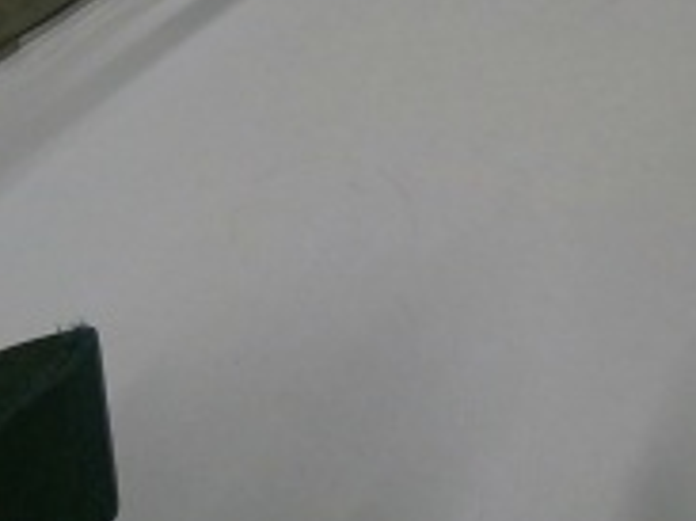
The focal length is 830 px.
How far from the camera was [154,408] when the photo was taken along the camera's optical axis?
0.498ft

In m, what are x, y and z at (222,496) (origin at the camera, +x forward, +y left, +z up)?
(0.141, 0.021, -0.040)

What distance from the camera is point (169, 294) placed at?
0.552 feet

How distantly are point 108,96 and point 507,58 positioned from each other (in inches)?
3.97

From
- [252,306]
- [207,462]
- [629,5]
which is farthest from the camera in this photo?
[629,5]

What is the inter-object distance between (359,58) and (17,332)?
0.353 feet

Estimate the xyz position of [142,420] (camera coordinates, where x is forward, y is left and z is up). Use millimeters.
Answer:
(150, 36, -29)

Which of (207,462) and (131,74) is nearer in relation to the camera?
(207,462)

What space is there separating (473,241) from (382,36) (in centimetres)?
7.4

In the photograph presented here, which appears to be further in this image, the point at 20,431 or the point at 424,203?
the point at 424,203

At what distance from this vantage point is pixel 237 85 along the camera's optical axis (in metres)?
0.209

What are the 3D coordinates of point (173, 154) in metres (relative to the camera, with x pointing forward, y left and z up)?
(0.194, 0.039, 0.024)

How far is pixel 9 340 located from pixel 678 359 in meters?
0.129

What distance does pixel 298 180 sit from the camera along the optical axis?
0.188 meters

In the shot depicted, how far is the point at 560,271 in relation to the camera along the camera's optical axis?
17.2cm

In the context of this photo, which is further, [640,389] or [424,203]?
[424,203]

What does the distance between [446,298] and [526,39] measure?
0.302 ft

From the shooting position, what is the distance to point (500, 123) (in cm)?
20.1

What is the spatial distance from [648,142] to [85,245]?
131 mm

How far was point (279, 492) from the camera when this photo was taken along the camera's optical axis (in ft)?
0.463

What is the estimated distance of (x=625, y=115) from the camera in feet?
0.669

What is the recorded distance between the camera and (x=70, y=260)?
174 millimetres

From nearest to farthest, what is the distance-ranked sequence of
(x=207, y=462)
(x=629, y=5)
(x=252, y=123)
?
1. (x=207, y=462)
2. (x=252, y=123)
3. (x=629, y=5)
